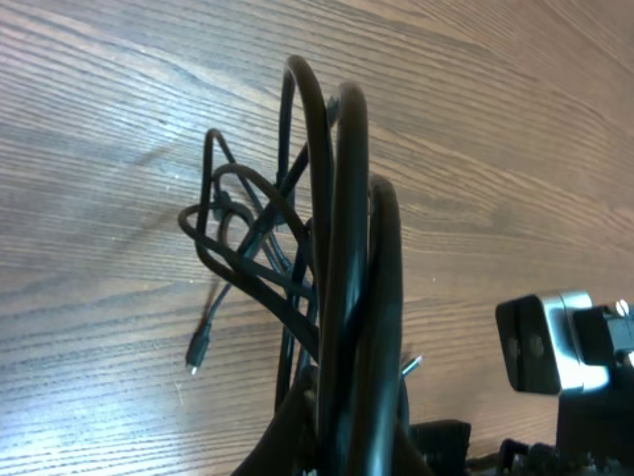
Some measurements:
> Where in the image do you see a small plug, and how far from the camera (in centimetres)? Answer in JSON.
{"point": [197, 357], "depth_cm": 35}
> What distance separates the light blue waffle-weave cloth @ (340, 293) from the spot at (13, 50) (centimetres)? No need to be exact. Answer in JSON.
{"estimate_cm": null}
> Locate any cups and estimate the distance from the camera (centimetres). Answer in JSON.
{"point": null, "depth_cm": null}
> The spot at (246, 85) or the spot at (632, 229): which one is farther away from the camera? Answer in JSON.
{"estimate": "spot at (632, 229)"}
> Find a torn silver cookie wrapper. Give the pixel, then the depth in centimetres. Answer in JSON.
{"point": null, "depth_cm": null}
